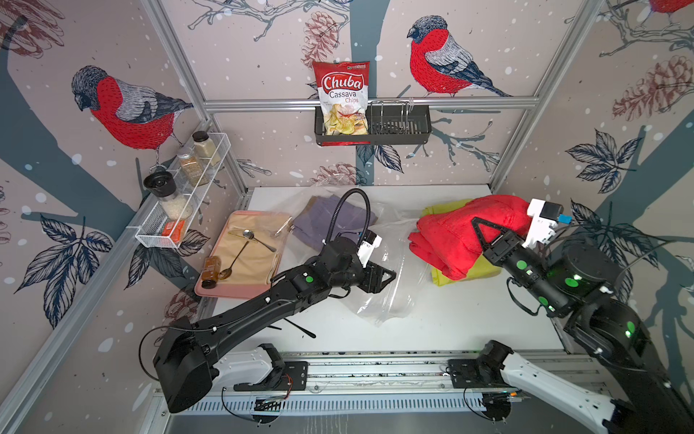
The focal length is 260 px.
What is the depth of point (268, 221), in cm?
106.4
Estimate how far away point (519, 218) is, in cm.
49.4
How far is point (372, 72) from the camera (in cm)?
89.2
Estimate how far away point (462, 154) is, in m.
1.17
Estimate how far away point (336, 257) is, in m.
0.55
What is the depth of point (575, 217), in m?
0.82
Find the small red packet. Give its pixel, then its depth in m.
(174, 230), 0.646 m
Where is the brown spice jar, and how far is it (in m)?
(192, 167), 0.754 m
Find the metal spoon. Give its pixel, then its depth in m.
(226, 273), 0.938 m
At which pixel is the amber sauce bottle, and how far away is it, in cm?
(212, 269), 91.9 cm
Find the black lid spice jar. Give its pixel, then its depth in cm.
(162, 184), 64.6 cm
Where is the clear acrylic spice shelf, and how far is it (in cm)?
(163, 224), 71.0 cm
